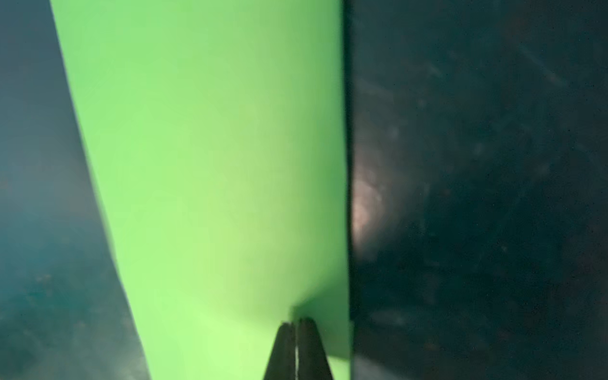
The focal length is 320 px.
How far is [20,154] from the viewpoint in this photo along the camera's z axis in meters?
0.144

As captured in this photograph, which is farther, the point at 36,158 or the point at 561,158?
the point at 36,158

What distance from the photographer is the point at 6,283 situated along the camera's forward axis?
20.1 cm

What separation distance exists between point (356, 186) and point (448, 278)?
29 millimetres

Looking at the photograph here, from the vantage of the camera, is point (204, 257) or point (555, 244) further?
point (204, 257)

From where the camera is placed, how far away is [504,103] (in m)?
0.063

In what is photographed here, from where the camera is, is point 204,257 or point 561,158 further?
point 204,257

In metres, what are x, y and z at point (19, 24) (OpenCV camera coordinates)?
(-0.110, -0.060, 0.113)

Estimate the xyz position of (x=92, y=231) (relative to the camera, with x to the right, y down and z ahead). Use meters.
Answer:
(-0.093, 0.016, 0.139)

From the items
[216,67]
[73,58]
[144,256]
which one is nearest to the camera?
[216,67]

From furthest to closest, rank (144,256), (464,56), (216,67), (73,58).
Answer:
(144,256)
(73,58)
(216,67)
(464,56)

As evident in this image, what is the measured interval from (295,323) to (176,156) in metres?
0.062

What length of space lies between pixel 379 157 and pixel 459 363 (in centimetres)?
5.3

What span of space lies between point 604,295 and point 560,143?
0.030m

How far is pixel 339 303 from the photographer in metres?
0.096

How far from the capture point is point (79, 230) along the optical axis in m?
0.143

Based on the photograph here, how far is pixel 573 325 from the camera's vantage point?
73 mm

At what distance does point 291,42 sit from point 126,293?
0.415ft

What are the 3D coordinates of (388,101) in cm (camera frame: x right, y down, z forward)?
(1.8, -1.8, 7.1)

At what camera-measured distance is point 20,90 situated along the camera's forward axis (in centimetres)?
12.7

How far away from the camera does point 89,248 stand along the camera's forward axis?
0.475 ft

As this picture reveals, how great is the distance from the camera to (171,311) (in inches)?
5.24

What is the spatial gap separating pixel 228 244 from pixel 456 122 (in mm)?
74
